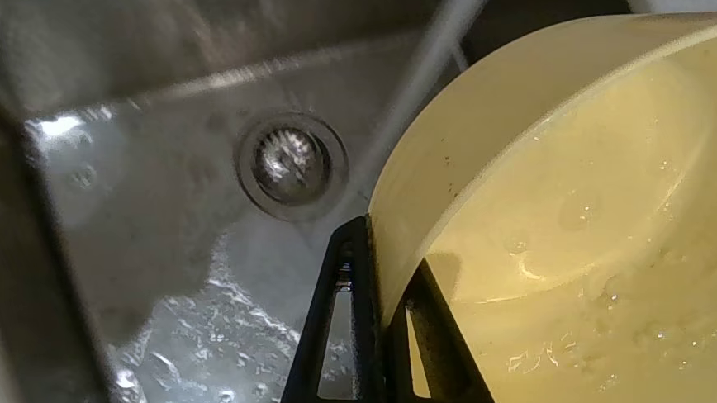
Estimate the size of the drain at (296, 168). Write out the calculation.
Physical size: about 11.4 cm
Endpoints: (240, 142), (340, 188)
Size in pixels = sqrt((340 - 240)^2 + (188 - 142)^2) = 110 px
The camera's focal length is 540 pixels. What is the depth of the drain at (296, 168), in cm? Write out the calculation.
Distance from the camera = focal length * physical size / size in pixels = 540 * 11.4 / 110 = 56.0 cm
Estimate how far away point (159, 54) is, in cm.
47.7
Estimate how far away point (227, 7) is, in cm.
44.6
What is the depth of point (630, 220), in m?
0.174
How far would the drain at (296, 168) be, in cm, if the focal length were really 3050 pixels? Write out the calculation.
Distance from the camera = focal length * physical size / size in pixels = 3050 * 11.4 / 110 = 316.1 cm
